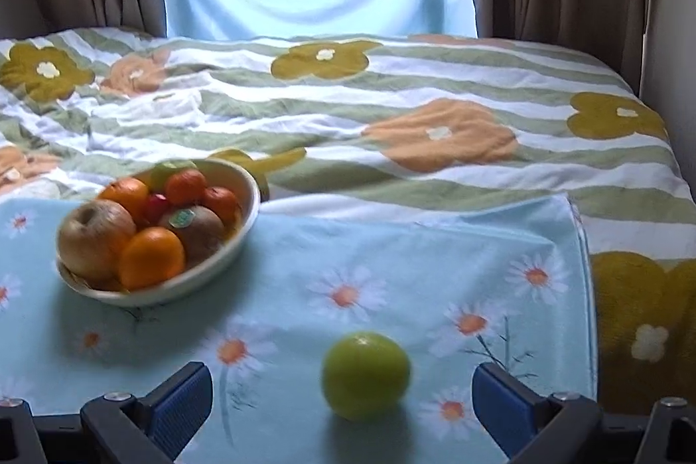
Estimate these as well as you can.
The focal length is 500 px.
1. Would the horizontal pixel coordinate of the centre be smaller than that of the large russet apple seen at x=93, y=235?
No
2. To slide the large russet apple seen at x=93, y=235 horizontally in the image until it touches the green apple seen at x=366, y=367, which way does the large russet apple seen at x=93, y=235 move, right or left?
Right
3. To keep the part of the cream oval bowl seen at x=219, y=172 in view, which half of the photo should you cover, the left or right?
Right
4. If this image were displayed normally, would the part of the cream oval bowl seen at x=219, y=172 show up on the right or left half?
Left
